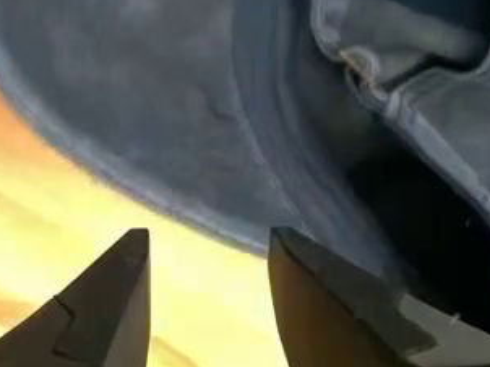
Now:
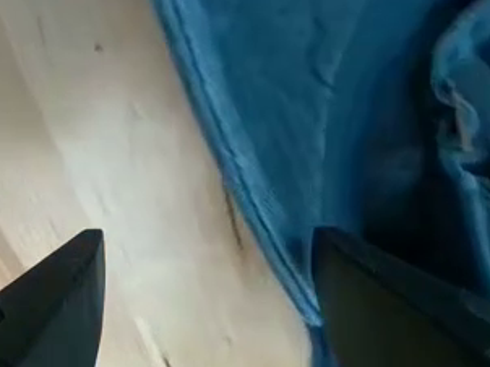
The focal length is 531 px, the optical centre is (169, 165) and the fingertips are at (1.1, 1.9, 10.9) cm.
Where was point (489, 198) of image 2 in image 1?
[446, 83]
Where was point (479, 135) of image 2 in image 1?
[387, 55]
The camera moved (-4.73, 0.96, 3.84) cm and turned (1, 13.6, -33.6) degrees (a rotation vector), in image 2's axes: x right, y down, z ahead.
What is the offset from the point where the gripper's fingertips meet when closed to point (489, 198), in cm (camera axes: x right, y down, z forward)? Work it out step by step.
Same point in image 1: (446, 83)
Lens distortion: small
Without the rotation = (446, 83) rotated by (-1, -13.6, 33.6) degrees = (303, 217)
Disparity in x = 303 − 489 = -186 px
Pixels from centre = 303 − 169 = 134 px
Depth = (focal length × move right − pixels from centre × move ahead) / disparity = (531 × (-4.73) − 134 × 3.84) / (-186) = (-2511.63 − 514.56) / (-186) = -3026.19 / (-186) = 16.3 cm
Right of the camera = (x − centre x) × depth / focal length = (489 − 169) × 16.3 / 531 = 9.8 cm
Down from the camera = (y − centre y) × depth / focal length = (198 − 165) × 16.3 / 531 = 1.0 cm
From the fingertips = (right, down, depth) − fingertips = (9.8, 1.0, 16.3) − (1.1, 1.9, 10.9) = (8.7, -0.9, 5.4) cm
Between the fingers? no
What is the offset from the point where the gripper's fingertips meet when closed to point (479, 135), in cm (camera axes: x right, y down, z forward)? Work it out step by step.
Same point in image 1: (387, 55)
Lens distortion: small
Without the rotation = (387, 55) rotated by (-1, -13.6, 33.6) degrees = (276, 166)
Disparity in x = 276 − 479 = -203 px
Pixels from centre = 276 − 169 = 107 px
Depth = (focal length × move right − pixels from centre × move ahead) / disparity = (531 × (-4.73) − 107 × 3.84) / (-203) = (-2511.63 − 410.88) / (-203) = -2922.51 / (-203) = 14.4 cm
Right of the camera = (x − centre x) × depth / focal length = (479 − 169) × 14.4 / 531 = 8.4 cm
Down from the camera = (y − centre y) × depth / focal length = (135 − 165) × 14.4 / 531 = -0.8 cm
From the fingertips = (right, down, depth) − fingertips = (8.4, -0.8, 14.4) − (1.1, 1.9, 10.9) = (7.3, -2.7, 3.5) cm
Between the fingers? no
